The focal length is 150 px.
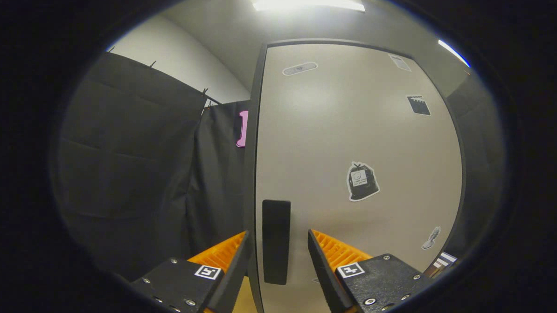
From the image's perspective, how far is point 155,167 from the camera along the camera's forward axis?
2.527ft

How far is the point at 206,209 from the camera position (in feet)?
3.024

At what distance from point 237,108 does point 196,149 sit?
52.5 cm

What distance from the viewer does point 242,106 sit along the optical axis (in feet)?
4.073

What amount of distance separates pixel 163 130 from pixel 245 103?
0.720m

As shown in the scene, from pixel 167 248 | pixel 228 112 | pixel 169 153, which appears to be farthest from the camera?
pixel 228 112

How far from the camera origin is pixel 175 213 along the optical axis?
0.807 meters

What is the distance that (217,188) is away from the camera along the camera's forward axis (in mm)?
987

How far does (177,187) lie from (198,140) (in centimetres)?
46.8

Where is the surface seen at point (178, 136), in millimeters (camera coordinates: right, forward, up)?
(-780, 1012, 193)

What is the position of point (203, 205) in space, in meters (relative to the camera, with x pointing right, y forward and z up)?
(-0.534, 0.932, -0.383)

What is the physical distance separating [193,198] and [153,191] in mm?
317

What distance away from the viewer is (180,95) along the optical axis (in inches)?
40.43

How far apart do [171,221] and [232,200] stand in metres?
0.492

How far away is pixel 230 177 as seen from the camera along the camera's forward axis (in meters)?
1.024

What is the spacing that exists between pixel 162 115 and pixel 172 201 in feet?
2.340

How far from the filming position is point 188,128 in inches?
44.12

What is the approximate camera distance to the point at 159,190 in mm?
771

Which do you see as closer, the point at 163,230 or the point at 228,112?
the point at 163,230

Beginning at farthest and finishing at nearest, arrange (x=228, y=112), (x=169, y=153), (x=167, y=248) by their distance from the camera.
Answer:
(x=228, y=112), (x=169, y=153), (x=167, y=248)

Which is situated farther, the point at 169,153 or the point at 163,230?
the point at 169,153

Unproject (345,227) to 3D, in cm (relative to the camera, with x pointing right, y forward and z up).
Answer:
(7.9, 14.9, -9.5)

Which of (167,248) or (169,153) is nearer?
(167,248)
